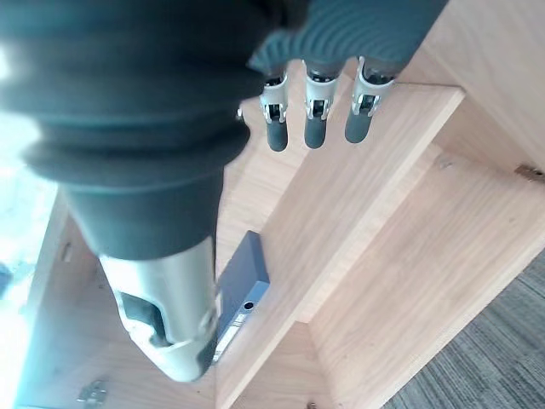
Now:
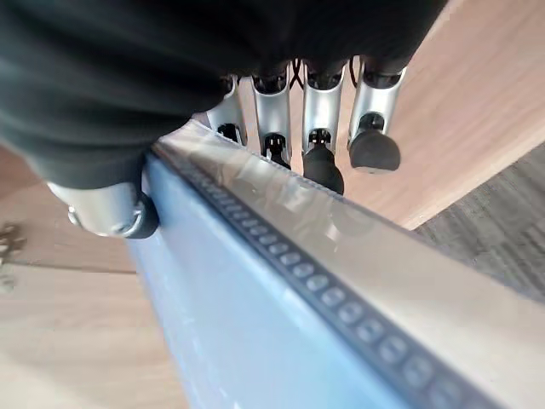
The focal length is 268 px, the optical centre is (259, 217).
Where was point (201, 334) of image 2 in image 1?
out of view
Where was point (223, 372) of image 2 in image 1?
out of view
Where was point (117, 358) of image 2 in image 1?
out of view
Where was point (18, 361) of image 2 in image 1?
out of view
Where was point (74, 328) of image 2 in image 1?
out of view
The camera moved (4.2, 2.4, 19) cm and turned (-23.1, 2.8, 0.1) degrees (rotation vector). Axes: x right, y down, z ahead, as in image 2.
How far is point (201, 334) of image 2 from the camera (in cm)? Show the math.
In image 1: out of view, so can't triangulate
Estimated depth: about 12.0 cm
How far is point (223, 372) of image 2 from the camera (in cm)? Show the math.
In image 1: out of view, so can't triangulate
Estimated depth: about 10.8 cm
